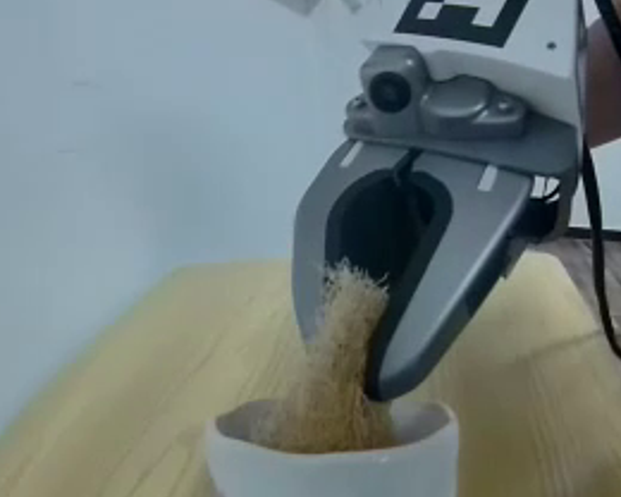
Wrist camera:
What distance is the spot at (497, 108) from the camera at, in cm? 13.4 cm
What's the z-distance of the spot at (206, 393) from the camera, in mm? 299 mm
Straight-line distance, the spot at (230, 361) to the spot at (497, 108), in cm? 30.3 cm
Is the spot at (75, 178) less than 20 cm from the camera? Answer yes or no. no
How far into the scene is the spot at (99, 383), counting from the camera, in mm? 343 mm
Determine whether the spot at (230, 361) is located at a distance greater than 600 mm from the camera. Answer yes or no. no
